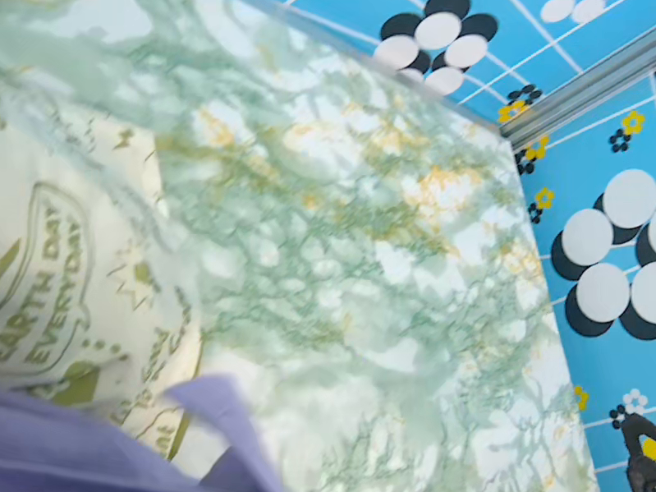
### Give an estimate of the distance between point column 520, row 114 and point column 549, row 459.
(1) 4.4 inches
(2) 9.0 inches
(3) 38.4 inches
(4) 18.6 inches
4

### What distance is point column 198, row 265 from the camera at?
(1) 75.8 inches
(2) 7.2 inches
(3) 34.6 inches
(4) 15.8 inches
4

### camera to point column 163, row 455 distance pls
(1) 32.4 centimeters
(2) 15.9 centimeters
1

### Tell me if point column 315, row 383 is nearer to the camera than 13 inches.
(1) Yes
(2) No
2

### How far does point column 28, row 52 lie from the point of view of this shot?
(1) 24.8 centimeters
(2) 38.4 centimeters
2

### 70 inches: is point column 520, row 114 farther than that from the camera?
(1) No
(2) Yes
1

